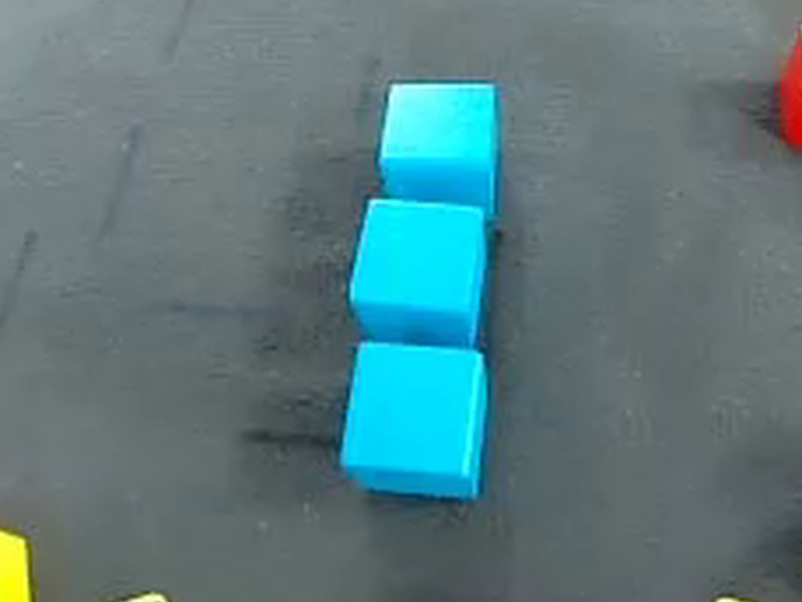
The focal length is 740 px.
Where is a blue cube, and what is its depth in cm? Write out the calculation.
Location: (415, 432)
Endpoints: (350, 413), (485, 426)
Apparent size = √((485 - 350)² + (426 - 413)²) = 136 px
Physical size ≈ 3.1 cm
Distance = focal length × physical size / apparent size = 740 × 3.1 / 136 = 16.9 cm
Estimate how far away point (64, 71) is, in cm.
26.5
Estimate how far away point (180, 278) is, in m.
0.221
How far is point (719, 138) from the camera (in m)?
0.226
